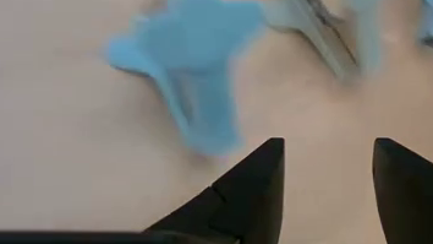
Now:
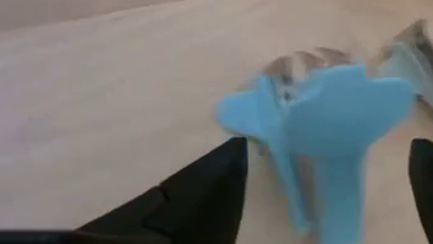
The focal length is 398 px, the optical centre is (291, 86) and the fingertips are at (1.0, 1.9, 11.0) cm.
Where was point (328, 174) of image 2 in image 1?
[199, 85]
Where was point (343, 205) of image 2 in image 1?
[212, 108]
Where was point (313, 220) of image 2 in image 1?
[190, 124]
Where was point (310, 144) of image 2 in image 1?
[170, 57]
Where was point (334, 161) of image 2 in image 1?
[203, 74]
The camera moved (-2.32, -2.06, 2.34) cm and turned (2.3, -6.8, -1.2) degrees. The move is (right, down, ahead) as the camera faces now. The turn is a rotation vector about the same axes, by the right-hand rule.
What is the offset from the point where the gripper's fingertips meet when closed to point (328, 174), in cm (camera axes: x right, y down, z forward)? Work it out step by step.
In image 1: (199, 85)
Lens distortion: small
Corrected for the turn = (199, 85) rotated by (-2.3, 6.8, 1.2) degrees = (247, 99)
Shift in x = 247 - 328 = -81 px
Pixels from centre = 247 - 291 = -44 px
Depth = (focal length * move right - pixels from centre * move ahead) / shift = (398 * (-2.32) - (-44) * 2.34) / (-81) = (-923.36 - (-102.96)) / (-81) = -820.4 / (-81) = 10.1 cm
Right of the camera = (x - centre x) * depth / focal length = (328 - 291) * 10.1 / 398 = 0.9 cm
Down from the camera = (y - centre y) * depth / focal length = (174 - 86) * 10.1 / 398 = 2.2 cm
From the fingertips = (right, down, depth) - fingertips = (0.9, 2.2, 10.1) - (1.0, 1.9, 11.0) = (-0.1, 0.3, -0.9) cm
Between the fingers? yes
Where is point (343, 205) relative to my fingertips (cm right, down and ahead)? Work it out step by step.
In image 1: (212, 108)
Lens distortion: small
Corrected for the turn = (212, 108) rotated by (-2.3, 6.8, 1.2) degrees = (259, 122)
Shift in x = 259 - 343 = -84 px
Pixels from centre = 259 - 291 = -32 px
Depth = (focal length * move right - pixels from centre * move ahead) / shift = (398 * (-2.32) - (-32) * 2.34) / (-84) = (-923.36 - (-74.88)) / (-84) = -848.48 / (-84) = 10.1 cm
Right of the camera = (x - centre x) * depth / focal length = (343 - 291) * 10.1 / 398 = 1.3 cm
Down from the camera = (y - centre y) * depth / focal length = (205 - 86) * 10.1 / 398 = 3.0 cm
From the fingertips = (right, down, depth) - fingertips = (1.3, 3.0, 10.1) - (1.0, 1.9, 11.0) = (0.3, 1.1, -0.9) cm
Between the fingers? yes
